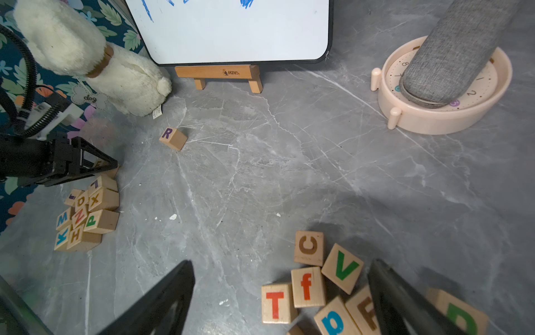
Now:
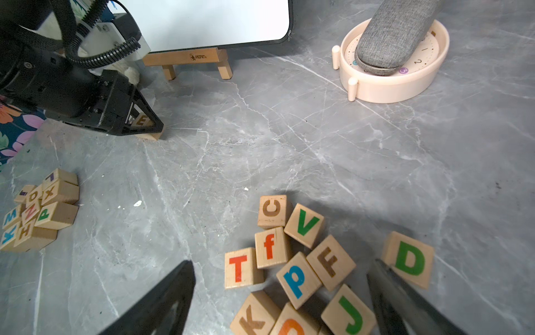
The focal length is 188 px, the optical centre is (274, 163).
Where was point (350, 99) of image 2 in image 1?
[390, 127]
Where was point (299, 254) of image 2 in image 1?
[338, 299]
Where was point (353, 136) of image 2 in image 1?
[392, 170]
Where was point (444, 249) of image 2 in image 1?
[495, 311]
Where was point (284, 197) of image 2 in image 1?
[321, 234]
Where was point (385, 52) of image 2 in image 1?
[437, 86]
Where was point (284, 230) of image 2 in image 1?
[321, 271]
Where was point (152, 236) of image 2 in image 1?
[188, 252]
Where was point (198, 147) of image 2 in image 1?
[230, 165]
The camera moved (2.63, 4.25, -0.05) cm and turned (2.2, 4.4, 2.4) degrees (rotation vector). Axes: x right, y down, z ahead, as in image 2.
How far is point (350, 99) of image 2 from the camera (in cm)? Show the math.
Match in image 1: (390, 127)
Lens distortion: small
Without the rotation = (390, 127) rotated by (-2.2, -4.4, -2.4) degrees = (369, 131)
Parallax in y = 131 - 99 = 32 px
Pixels from centre = 131 - 163 = -32 px
Depth = (focal length · move down - pixels from centre · move ahead) / parallax = (188 · 4.25 - (-32) · (-0.05)) / 32 = (799 - 1.6) / 32 = 797.4 / 32 = 24.9 cm
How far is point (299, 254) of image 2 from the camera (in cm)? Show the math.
Match in image 1: (338, 299)
Lens distortion: small, but non-square pixels can throw off triangulation
Estimated depth ≈ 16.8 cm
